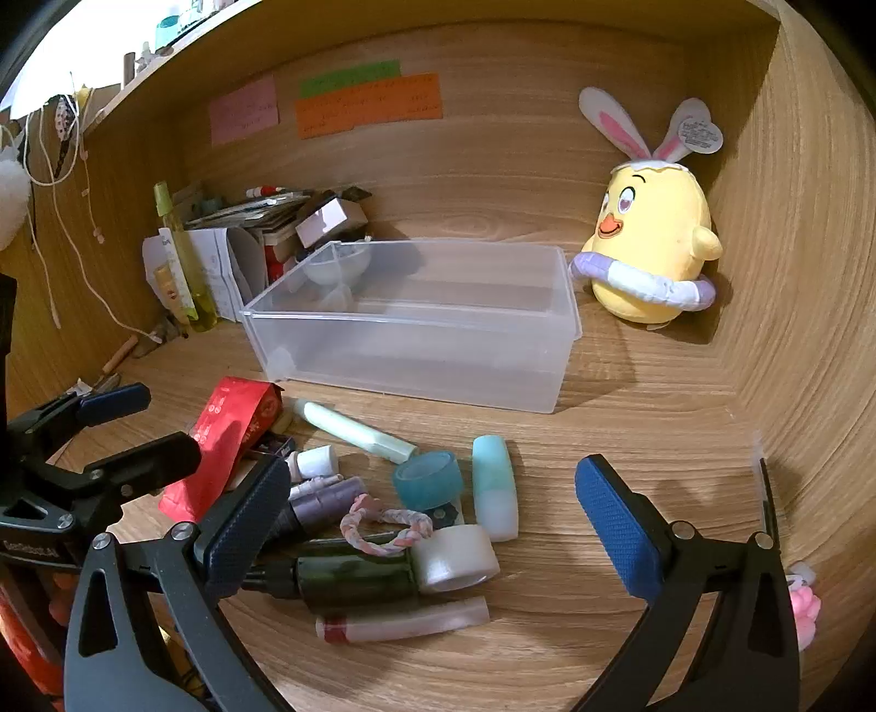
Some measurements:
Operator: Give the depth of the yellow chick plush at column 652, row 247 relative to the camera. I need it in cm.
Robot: Estimated at 24.3 centimeters.
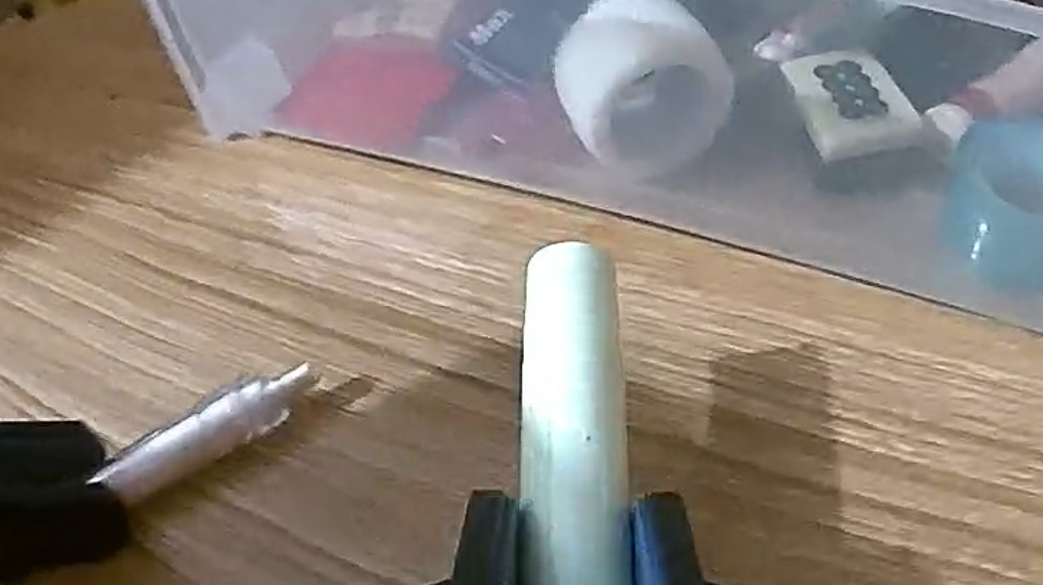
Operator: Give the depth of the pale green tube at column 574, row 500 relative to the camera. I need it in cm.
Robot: Estimated at 11.8 centimeters.
